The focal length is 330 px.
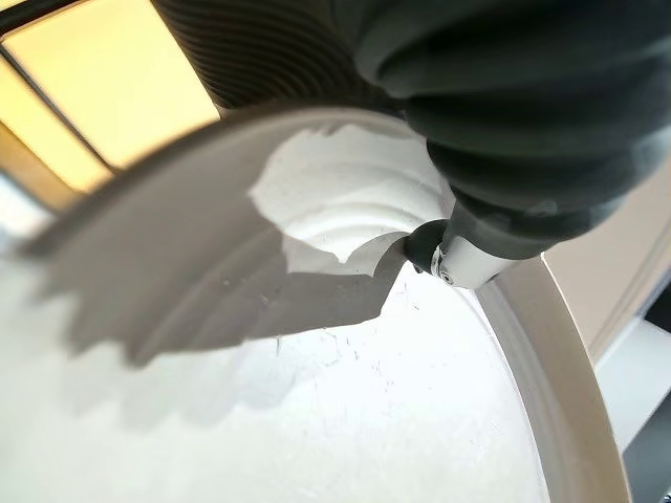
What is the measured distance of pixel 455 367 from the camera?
15.1 cm

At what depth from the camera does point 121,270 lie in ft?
0.238

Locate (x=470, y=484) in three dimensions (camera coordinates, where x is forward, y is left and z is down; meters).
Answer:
(0.145, -0.056, 0.095)

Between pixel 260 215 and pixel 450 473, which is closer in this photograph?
pixel 260 215

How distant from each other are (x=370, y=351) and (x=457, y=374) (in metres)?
0.052

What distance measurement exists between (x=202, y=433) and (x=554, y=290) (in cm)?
15.5

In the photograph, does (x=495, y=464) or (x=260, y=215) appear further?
(x=495, y=464)

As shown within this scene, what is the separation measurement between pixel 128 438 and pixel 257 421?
34mm

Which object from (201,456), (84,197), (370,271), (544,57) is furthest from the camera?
(370,271)

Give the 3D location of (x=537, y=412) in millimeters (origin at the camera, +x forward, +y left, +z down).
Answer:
(167, -99, 73)

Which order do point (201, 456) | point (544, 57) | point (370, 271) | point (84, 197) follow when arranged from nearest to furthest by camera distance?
point (544, 57) < point (84, 197) < point (201, 456) < point (370, 271)

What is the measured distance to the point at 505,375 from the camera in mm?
166

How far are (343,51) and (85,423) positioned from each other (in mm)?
93

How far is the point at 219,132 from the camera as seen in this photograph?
7.4cm

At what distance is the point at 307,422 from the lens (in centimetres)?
11.2

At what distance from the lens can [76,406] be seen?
2.72 inches

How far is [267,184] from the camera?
90mm

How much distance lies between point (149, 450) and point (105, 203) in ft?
0.193

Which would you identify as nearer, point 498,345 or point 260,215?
point 260,215

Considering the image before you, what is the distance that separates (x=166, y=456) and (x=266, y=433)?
0.029 meters

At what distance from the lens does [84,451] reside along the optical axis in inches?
2.74

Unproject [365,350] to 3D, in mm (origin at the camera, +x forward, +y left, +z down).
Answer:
(124, -8, 31)

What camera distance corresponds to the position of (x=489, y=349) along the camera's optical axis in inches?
6.37
